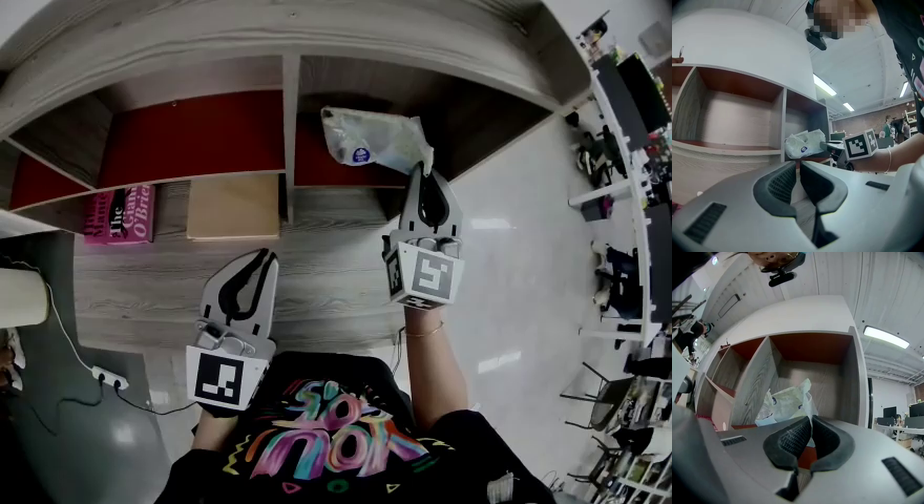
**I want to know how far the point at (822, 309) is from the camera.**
Approximately 55.3 cm

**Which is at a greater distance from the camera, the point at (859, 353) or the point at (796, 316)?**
The point at (796, 316)

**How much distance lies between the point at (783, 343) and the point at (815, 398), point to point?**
Approximately 22.0 cm

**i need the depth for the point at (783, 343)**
Approximately 24.5 cm

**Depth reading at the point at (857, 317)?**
Approximately 109.0 cm

